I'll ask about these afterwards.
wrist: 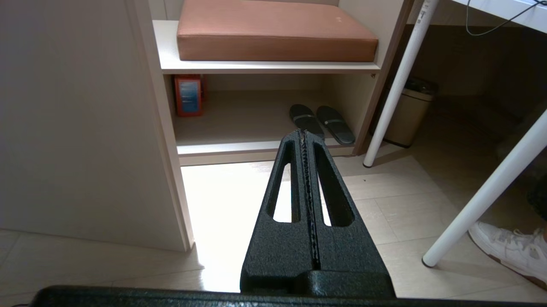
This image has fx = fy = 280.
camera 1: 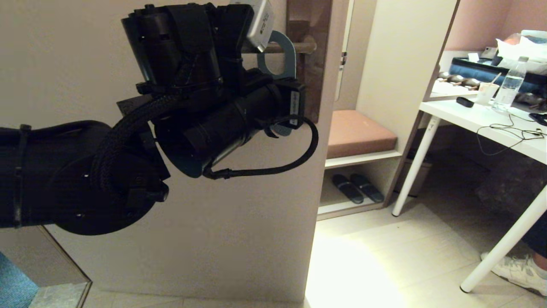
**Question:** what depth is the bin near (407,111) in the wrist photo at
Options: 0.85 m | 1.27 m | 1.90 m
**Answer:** 1.27 m

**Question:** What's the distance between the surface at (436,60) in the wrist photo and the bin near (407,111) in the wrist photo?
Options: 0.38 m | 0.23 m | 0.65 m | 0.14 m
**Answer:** 0.65 m

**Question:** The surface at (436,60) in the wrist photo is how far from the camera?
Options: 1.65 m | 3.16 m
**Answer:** 1.65 m

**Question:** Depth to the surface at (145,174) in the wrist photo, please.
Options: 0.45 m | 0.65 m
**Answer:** 0.65 m

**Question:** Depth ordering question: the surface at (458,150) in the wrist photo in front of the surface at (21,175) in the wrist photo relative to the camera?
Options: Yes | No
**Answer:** No

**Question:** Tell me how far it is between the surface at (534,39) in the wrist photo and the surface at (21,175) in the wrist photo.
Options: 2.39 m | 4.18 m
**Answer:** 2.39 m

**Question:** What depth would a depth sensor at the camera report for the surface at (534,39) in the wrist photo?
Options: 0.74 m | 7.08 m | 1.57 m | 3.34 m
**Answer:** 1.57 m

